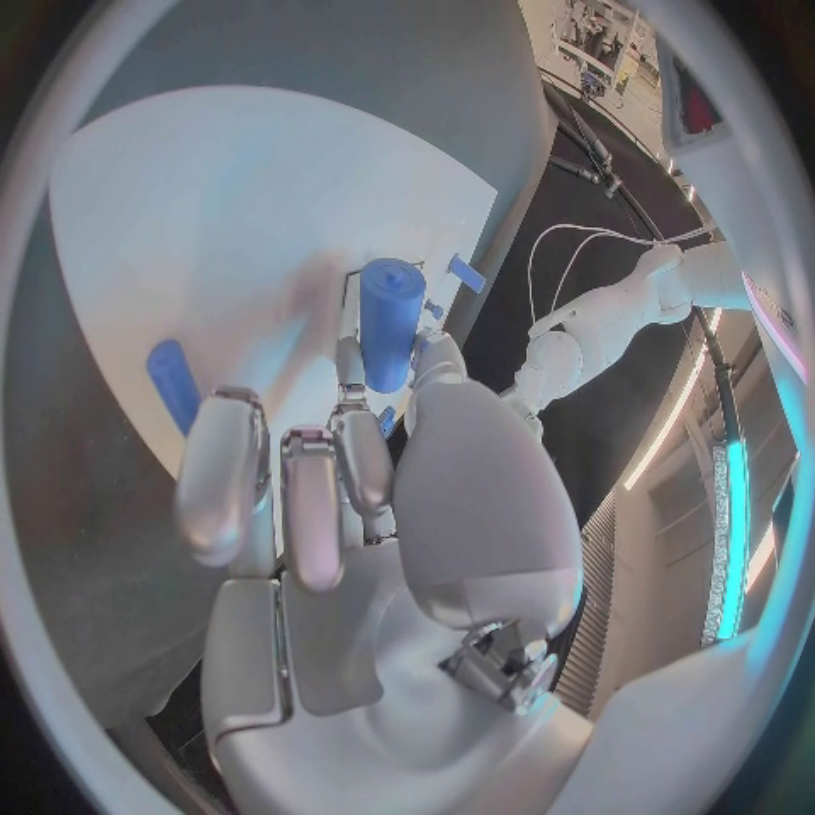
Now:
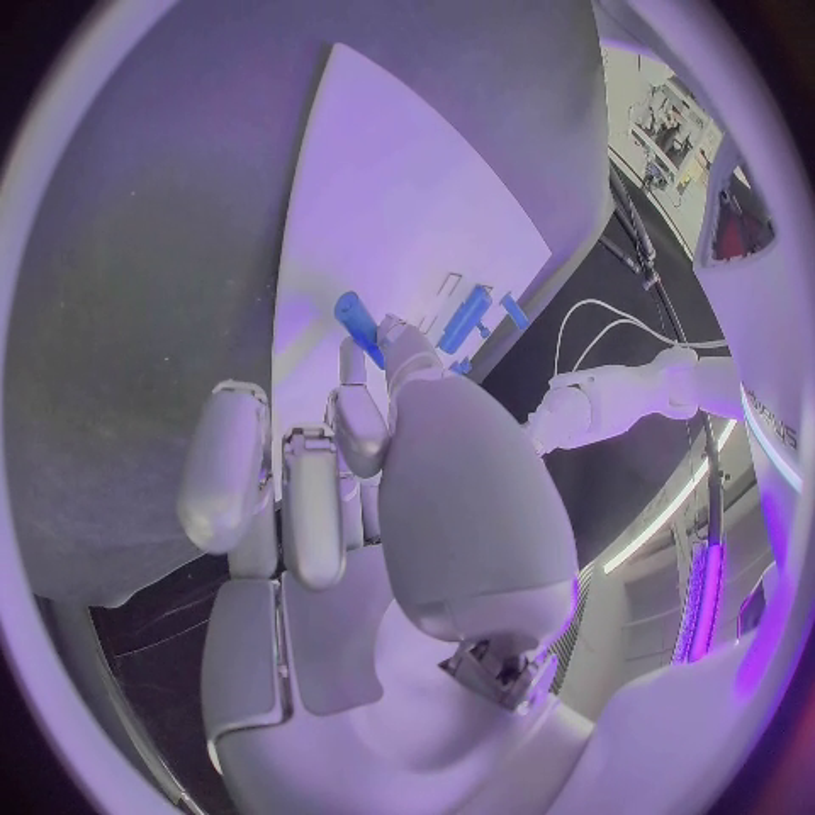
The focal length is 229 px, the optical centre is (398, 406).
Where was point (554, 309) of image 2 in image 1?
[517, 250]
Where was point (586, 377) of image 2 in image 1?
[568, 313]
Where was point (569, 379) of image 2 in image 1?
[550, 322]
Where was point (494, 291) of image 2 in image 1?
[430, 263]
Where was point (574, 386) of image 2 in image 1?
[557, 328]
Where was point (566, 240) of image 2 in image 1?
[512, 174]
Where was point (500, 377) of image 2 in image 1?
[477, 341]
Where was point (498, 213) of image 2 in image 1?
[400, 166]
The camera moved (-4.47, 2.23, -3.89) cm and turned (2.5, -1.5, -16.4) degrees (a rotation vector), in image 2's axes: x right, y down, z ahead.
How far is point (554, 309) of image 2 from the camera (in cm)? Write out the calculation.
Match in image 1: (517, 250)
Lens distortion: too large to triangulate
Depth ≈ 62.6 cm
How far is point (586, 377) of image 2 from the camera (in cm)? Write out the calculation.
Match in image 1: (568, 313)
Lens distortion: too large to triangulate
Depth ≈ 33.5 cm
